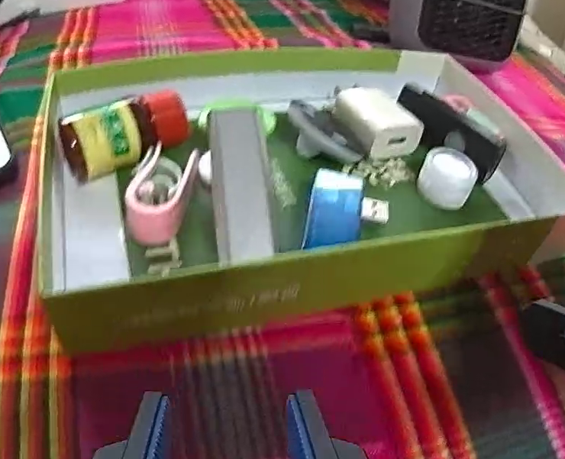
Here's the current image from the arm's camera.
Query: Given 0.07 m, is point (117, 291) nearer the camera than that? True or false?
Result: false
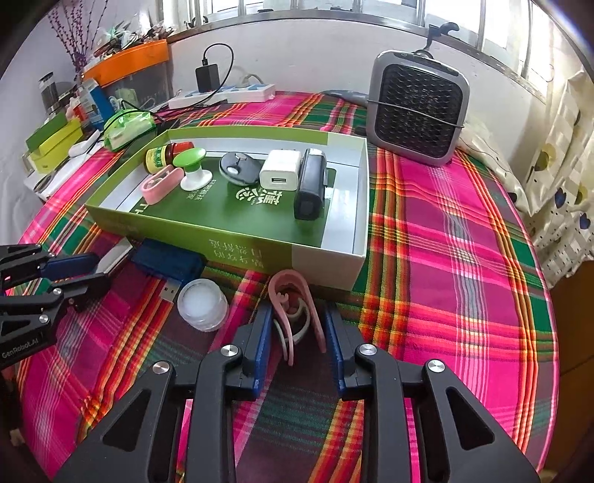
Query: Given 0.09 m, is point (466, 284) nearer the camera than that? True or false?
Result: false
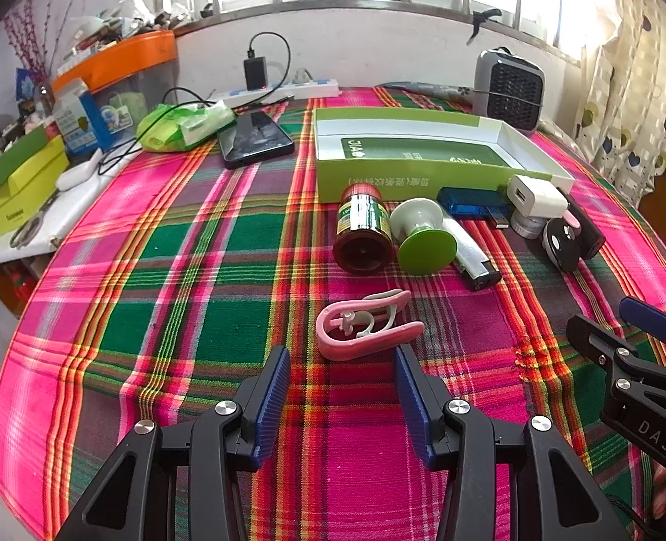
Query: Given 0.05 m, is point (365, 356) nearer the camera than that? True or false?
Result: false
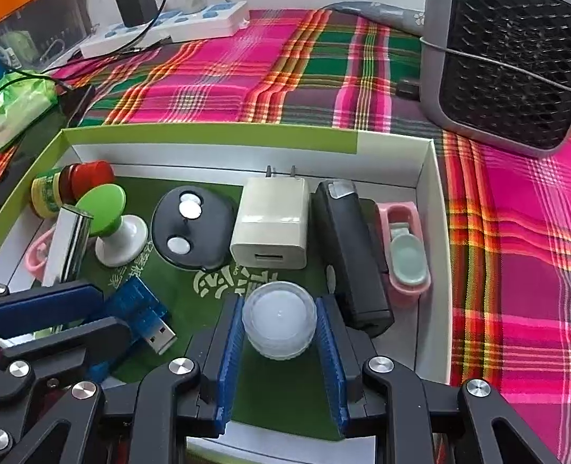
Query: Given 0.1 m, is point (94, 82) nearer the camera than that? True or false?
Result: false
